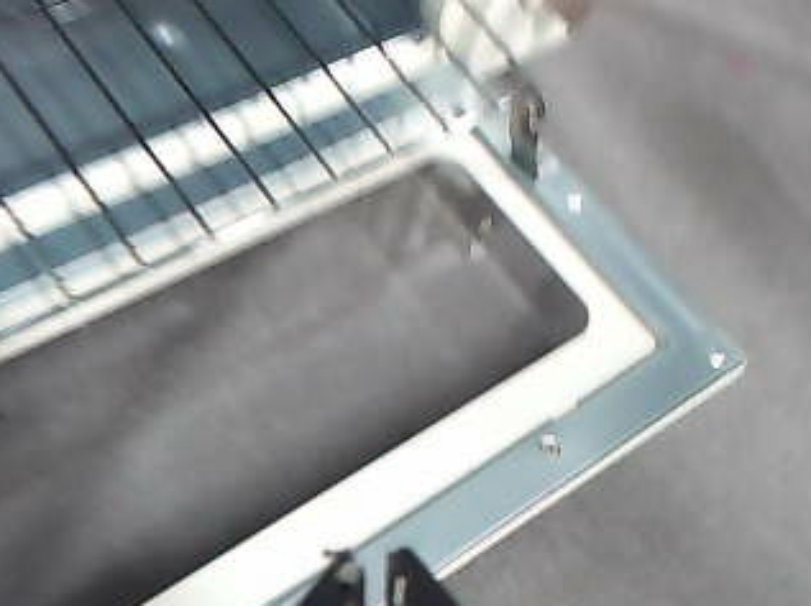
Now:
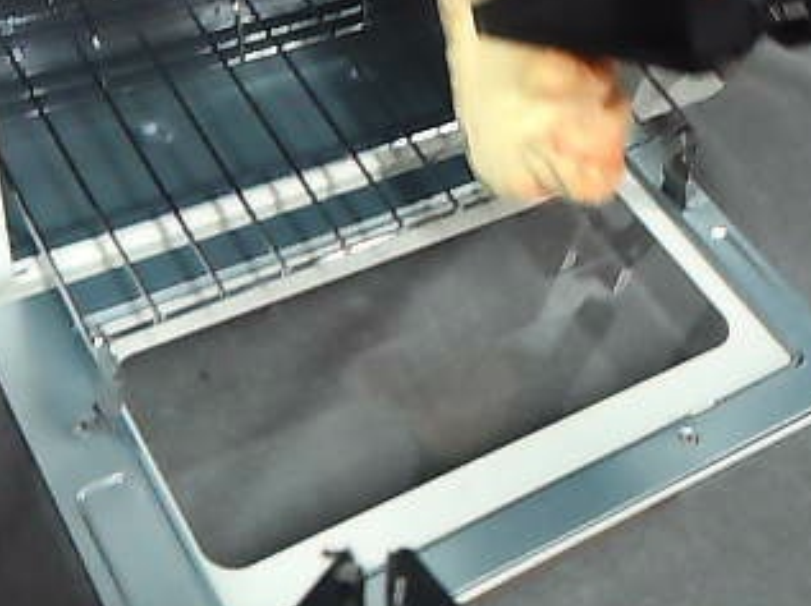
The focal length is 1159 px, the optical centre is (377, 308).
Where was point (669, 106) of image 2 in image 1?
[507, 61]
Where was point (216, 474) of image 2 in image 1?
[12, 540]
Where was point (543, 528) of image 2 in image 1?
hidden
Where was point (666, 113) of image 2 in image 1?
[507, 70]
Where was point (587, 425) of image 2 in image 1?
[438, 445]
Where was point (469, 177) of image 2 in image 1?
[286, 160]
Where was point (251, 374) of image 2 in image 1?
[56, 408]
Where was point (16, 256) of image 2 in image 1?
out of view
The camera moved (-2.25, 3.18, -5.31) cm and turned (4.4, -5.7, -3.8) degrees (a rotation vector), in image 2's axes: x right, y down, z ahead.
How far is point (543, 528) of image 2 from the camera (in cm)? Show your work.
Match in image 1: hidden, so can't triangulate
Depth ≈ 37.6 cm
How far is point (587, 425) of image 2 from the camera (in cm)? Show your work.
Match in image 1: (438, 445)
Lens distortion: small
With the camera's turn undone = (438, 445) rotated by (-4.4, 5.7, 3.8) degrees = (544, 546)
Parallax in y = 546 - 425 = 121 px
Pixels from centre = 546 - 308 = 238 px
Depth = (focal length · move down - pixels from centre · move ahead) / parallax = (1159 · 3.18 - 238 · (-5.31)) / 121 = (3685.62 - (-1263.78)) / 121 = 4949.4 / 121 = 40.9 cm
